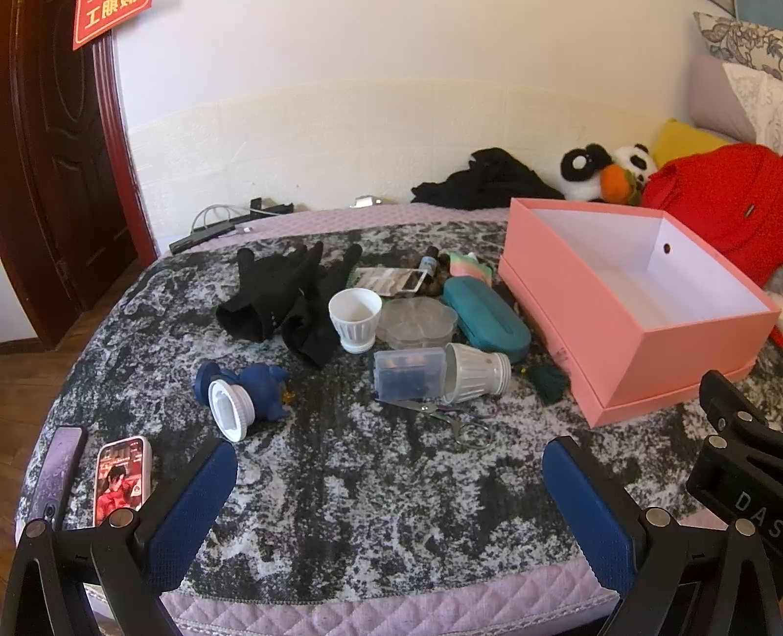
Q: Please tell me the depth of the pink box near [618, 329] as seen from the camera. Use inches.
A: Approximately 9.6in
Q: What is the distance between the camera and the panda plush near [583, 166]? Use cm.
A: Approximately 66.6cm
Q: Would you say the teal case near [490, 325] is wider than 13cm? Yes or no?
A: No
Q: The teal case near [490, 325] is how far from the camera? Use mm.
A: Approximately 365mm
